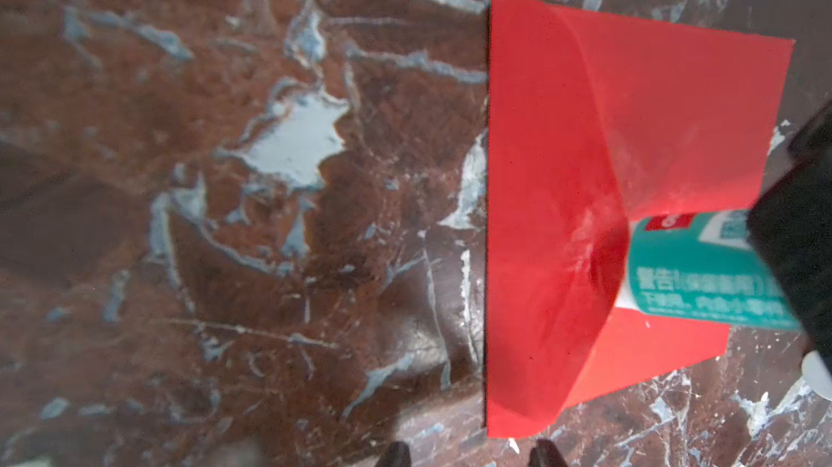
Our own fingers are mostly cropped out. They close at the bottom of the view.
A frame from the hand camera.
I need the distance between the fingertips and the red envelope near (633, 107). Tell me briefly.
Looks like 10.0 cm.
